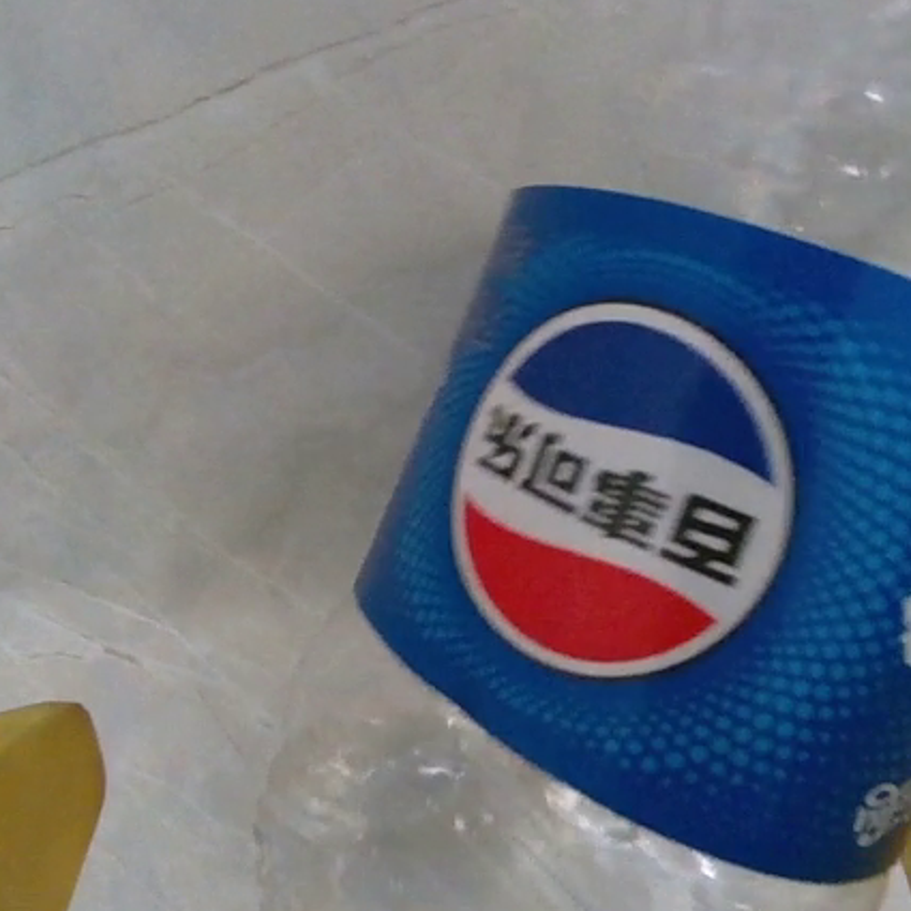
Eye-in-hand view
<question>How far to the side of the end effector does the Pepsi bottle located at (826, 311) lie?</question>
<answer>Looks like 2.2 cm to the right.</answer>
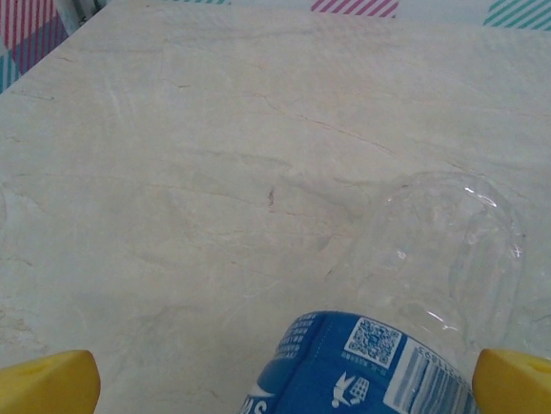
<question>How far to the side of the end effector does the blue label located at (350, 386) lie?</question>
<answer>Looks like 1.5 cm to the right.</answer>
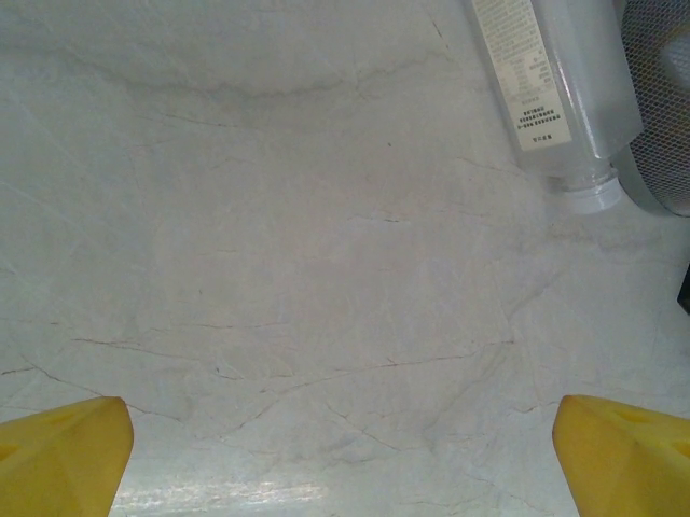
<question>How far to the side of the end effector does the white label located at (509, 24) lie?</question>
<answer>Looks like 9.3 cm to the right.</answer>
